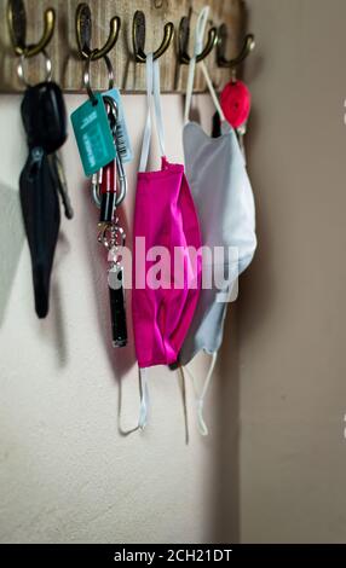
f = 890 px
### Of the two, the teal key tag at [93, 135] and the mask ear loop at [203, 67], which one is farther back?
the mask ear loop

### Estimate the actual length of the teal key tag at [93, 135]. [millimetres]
55 mm

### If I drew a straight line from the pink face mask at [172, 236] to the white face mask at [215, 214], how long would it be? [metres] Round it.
0.05 m

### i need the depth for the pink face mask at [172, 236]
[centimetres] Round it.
75 cm

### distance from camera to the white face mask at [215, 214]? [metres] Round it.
0.78 m

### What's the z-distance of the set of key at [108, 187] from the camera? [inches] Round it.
28 in

